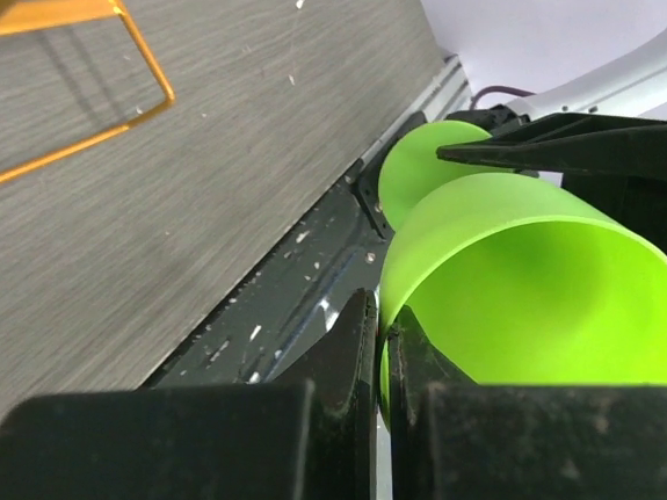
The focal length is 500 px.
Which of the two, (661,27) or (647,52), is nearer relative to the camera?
(647,52)

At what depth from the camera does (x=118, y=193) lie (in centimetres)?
31.0

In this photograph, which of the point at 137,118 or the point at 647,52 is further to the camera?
the point at 647,52

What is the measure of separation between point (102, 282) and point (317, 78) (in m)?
0.280

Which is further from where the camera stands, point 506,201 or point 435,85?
point 435,85

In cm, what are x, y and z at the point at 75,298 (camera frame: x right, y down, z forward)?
(-13.5, 2.6, 28.3)

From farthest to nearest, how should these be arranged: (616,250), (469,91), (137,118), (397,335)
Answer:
(469,91), (137,118), (616,250), (397,335)

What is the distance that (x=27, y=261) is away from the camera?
0.880 ft

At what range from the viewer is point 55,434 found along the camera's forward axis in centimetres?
3.5

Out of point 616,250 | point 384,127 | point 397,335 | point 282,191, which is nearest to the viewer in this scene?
point 397,335

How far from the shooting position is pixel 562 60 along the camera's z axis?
0.696 m

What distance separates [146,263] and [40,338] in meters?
0.070

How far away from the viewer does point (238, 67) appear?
0.400m

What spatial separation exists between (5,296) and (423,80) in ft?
1.804

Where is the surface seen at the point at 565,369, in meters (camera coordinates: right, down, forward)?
(0.074, 0.038, 0.152)

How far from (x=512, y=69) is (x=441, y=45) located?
11.5 centimetres

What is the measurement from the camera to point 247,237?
15.01 inches

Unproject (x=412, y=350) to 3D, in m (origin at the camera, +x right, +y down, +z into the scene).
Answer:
(0.015, 0.019, 0.096)

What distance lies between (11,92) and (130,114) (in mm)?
63

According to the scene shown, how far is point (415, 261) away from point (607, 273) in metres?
0.068

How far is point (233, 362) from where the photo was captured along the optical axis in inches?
13.93

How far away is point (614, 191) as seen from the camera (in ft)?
0.723

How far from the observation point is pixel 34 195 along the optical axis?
0.275 m
